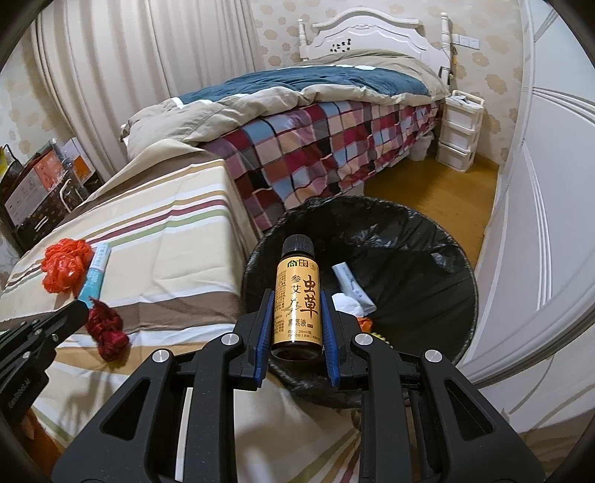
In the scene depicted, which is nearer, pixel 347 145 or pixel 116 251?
pixel 116 251

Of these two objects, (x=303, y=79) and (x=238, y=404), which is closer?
(x=238, y=404)

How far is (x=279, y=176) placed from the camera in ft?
1.94

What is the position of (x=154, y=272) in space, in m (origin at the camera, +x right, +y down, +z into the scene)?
(-0.131, 0.029, 0.178)

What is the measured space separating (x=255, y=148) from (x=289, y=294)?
477mm

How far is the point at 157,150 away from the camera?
0.32 meters

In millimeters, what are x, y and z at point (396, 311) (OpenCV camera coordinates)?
(136, 99, 286)

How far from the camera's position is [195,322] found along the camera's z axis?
140mm

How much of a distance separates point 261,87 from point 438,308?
62.4 centimetres

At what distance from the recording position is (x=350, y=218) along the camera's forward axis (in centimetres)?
32.8

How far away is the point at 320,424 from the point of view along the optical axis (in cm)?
18.2

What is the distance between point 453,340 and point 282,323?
0.20 metres

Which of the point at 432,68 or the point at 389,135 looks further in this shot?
the point at 432,68

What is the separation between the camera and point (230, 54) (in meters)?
1.61

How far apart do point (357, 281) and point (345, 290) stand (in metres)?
0.03

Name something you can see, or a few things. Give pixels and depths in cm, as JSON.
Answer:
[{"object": "bin", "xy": [427, 237], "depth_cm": 27.3}, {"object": "striped counter", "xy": [178, 230], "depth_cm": 21.4}, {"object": "small brown bottle", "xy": [296, 297], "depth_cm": 10.4}]

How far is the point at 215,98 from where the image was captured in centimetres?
61.5

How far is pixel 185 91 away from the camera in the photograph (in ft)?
5.05
